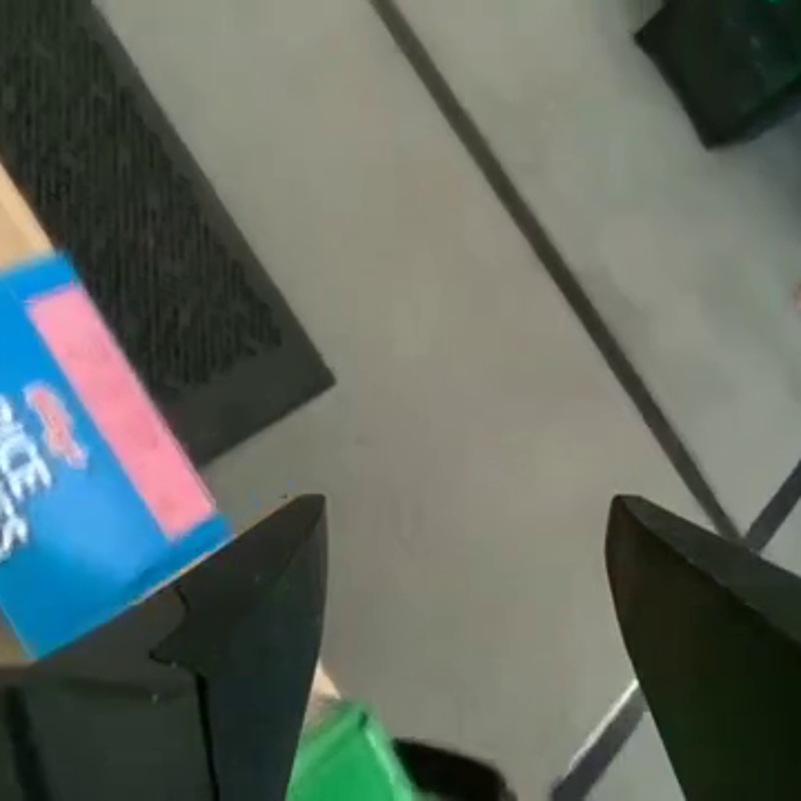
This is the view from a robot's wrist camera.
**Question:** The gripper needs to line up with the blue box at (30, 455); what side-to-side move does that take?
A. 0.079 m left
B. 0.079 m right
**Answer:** A

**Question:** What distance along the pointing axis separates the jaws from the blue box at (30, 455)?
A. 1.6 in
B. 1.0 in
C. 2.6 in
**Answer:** B

